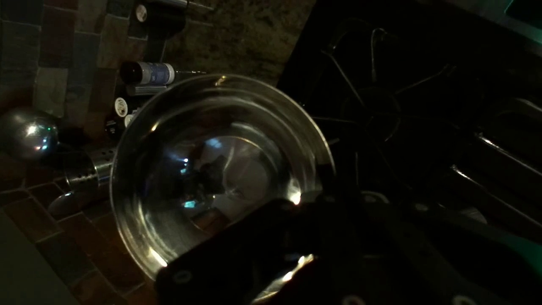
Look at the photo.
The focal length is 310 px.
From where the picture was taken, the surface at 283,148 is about 21 centimetres away.
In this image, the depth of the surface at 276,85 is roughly 57 centimetres.
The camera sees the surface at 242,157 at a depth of 21 centimetres.
